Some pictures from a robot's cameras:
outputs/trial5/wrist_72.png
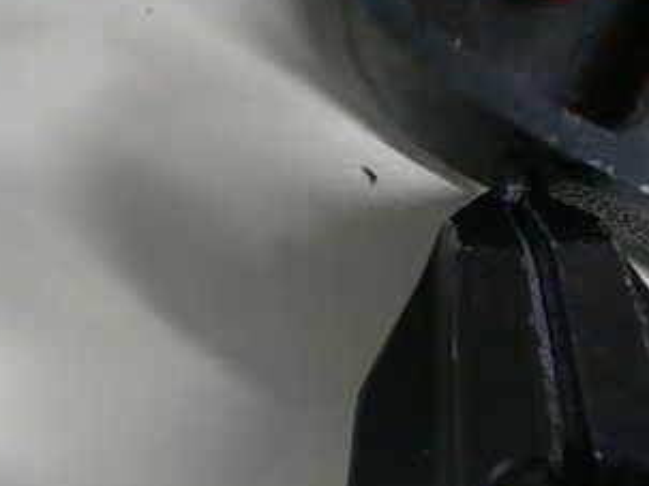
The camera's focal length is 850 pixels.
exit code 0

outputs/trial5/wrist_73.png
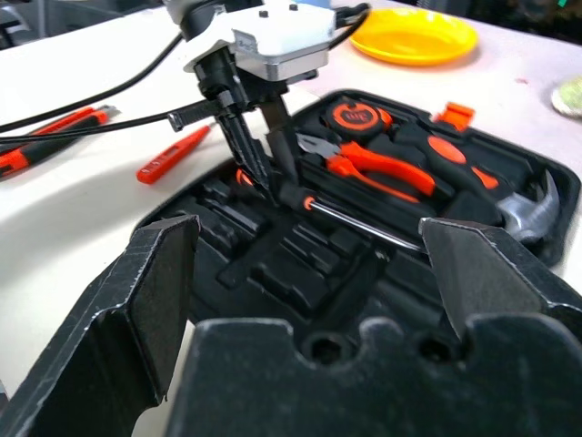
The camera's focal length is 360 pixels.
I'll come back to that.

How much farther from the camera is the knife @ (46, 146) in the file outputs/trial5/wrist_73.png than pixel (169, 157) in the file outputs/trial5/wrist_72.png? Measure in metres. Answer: 0.252 m
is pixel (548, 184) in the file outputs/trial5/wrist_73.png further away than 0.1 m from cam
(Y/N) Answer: Y
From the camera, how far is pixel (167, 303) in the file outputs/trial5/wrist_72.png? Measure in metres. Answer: 0.103 m
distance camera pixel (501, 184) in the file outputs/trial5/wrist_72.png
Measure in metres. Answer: 0.094 m
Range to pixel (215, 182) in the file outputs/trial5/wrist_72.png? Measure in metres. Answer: 0.107 m
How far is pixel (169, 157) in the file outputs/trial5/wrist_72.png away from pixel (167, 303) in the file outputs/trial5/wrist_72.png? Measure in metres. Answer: 0.018 m
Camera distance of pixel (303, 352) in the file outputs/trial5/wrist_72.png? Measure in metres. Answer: 0.101 m
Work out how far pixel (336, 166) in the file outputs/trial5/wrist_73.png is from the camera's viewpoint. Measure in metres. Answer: 0.291 m
